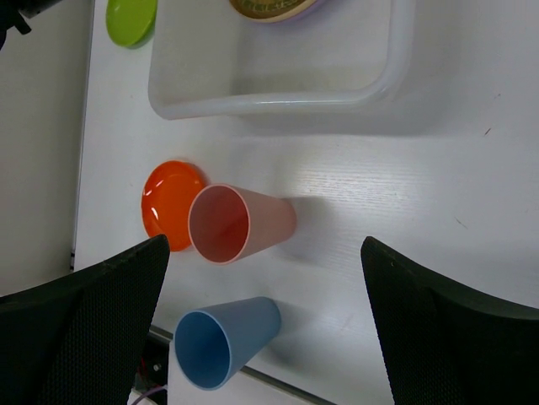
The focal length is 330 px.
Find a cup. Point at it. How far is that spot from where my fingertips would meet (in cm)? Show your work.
Where the fingertips would meet: at (263, 242), depth ≈ 14.9 cm
Cup: at (214, 352), depth ≈ 41.3 cm
Ahead = object depth − fingertip depth = 41.3 − 14.9 = 26.4 cm
Right of the fingertips ≈ -7.3 cm
Down from the fingertips ≈ 17.2 cm
Straight-line distance = √(ahead² + right² + down²) = √(26.4² + (-7.3)² + 17.2²) = 32.3 cm
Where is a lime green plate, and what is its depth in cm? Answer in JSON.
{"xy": [130, 17], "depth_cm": 63.6}
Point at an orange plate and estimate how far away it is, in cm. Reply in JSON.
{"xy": [174, 183], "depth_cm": 55.9}
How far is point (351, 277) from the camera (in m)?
0.407
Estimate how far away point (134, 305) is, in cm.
11.3
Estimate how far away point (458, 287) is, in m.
0.089
